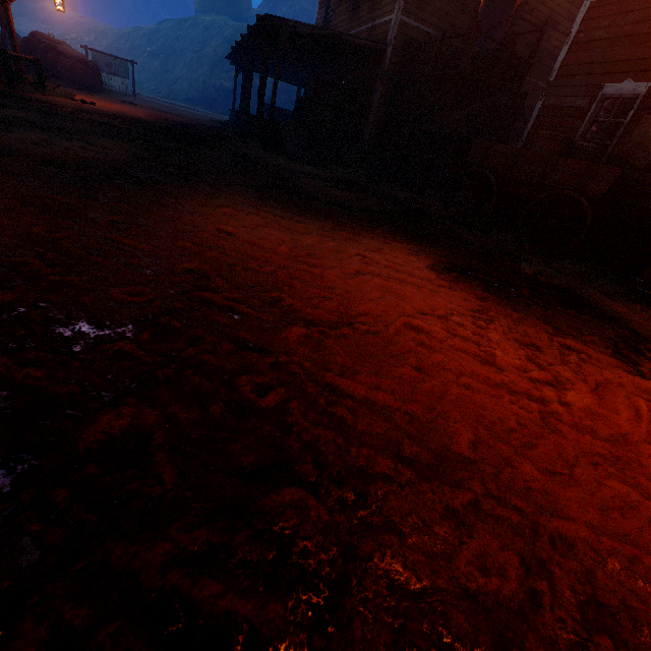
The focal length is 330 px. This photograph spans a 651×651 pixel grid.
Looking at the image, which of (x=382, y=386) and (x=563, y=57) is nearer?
(x=382, y=386)

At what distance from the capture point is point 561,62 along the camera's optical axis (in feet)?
26.5

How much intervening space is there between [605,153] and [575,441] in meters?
9.15

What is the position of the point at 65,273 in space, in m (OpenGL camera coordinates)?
(-1.46, 0.30, -1.83)

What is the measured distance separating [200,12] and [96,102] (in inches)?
3295

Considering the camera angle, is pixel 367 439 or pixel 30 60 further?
pixel 30 60

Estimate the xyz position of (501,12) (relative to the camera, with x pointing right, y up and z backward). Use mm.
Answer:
(8929, 15825, -16469)

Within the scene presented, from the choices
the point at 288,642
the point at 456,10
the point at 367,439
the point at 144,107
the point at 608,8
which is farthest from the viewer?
the point at 144,107

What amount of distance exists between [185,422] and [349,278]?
1.94m

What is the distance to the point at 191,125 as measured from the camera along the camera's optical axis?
13445 millimetres

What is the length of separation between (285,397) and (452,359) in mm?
1128

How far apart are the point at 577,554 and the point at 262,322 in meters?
1.63

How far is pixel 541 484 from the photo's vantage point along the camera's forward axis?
1.31 m

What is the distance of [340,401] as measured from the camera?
1457 millimetres

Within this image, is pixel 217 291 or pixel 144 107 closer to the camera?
pixel 217 291

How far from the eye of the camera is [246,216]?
3.67m

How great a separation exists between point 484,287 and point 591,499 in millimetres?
2550

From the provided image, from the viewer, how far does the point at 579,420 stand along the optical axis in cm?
176

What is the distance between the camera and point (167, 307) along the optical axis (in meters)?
1.76

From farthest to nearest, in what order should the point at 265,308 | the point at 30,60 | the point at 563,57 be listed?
the point at 30,60, the point at 563,57, the point at 265,308

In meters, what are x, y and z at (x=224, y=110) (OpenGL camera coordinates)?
(-14.38, 30.57, -46.25)

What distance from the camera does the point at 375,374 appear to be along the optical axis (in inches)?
66.7

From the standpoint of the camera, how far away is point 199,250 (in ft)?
8.31
